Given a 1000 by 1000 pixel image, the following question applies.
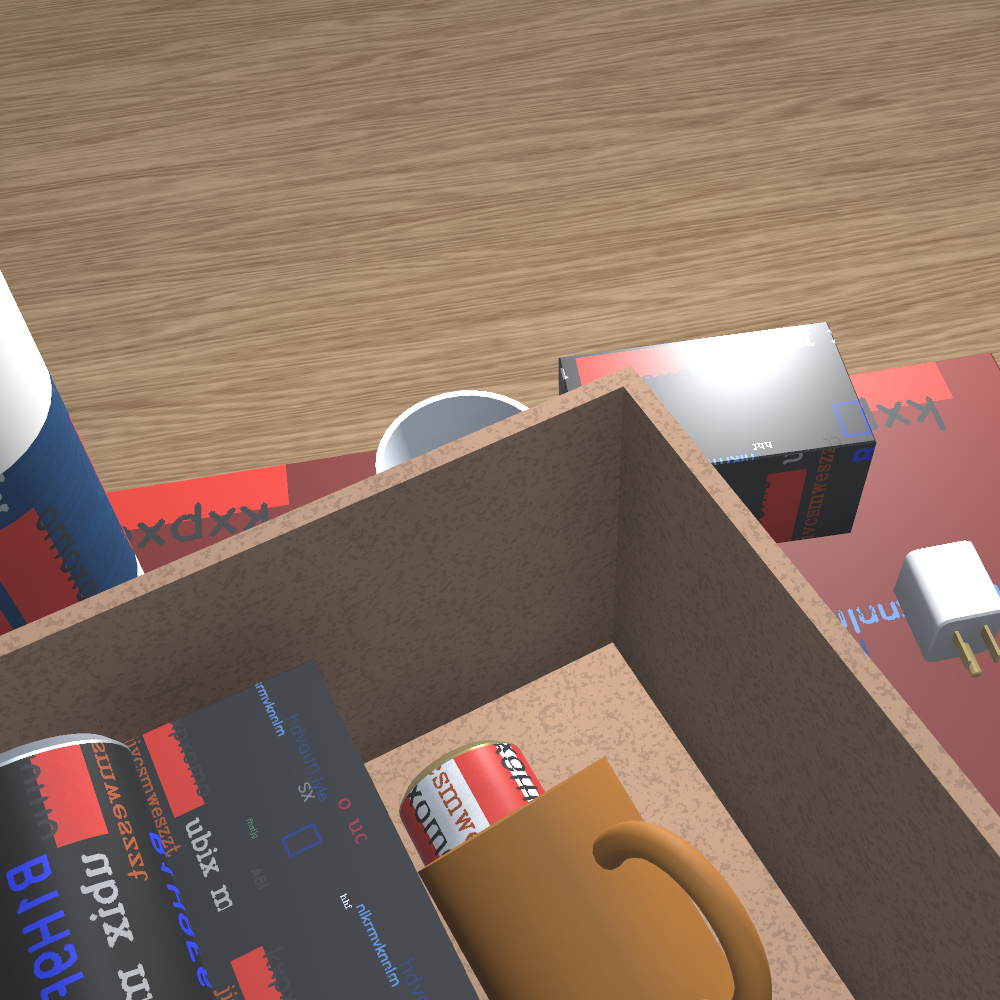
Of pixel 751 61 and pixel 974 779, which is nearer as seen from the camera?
pixel 974 779

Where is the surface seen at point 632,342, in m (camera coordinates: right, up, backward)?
(0.167, 0.198, -1.638)

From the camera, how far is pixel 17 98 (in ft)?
6.600

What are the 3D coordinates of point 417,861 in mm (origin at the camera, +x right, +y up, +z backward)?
(-33, -143, -515)

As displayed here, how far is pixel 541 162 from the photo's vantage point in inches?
73.19

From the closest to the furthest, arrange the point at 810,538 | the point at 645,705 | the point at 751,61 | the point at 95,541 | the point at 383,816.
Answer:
the point at 383,816
the point at 95,541
the point at 645,705
the point at 810,538
the point at 751,61

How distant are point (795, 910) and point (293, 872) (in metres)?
0.212

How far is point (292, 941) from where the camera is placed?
370 mm

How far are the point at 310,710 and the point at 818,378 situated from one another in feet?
0.929

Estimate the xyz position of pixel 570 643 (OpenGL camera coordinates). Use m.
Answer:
(0.030, -0.061, -0.552)

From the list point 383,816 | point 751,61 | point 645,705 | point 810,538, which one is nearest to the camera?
point 383,816

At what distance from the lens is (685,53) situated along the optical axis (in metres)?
2.000

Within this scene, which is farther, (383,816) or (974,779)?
(974,779)

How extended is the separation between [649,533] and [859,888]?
14.0cm

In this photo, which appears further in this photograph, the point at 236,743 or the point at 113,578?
the point at 113,578

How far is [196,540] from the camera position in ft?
2.030

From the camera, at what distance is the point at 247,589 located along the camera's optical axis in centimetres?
41.9

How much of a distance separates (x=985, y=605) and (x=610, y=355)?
0.631ft

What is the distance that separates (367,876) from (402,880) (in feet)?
0.034

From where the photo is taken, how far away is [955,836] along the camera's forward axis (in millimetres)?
352

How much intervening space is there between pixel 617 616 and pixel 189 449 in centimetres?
110.7

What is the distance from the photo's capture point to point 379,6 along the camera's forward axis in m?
2.117

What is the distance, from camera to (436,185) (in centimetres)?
183.9
